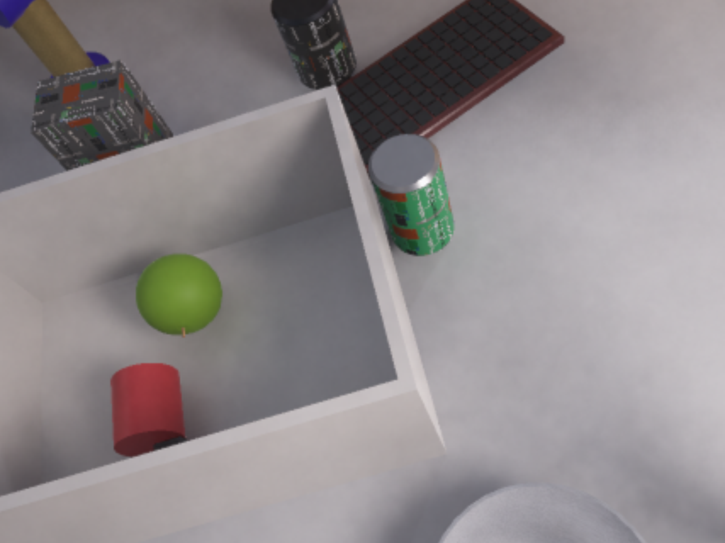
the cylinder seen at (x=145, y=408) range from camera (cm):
68.3
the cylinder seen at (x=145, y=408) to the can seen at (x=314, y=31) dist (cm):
43.7
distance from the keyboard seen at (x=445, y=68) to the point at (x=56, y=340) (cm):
52.4
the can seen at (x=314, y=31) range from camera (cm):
82.7
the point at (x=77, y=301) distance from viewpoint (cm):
83.5
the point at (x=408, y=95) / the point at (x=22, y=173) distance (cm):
49.3
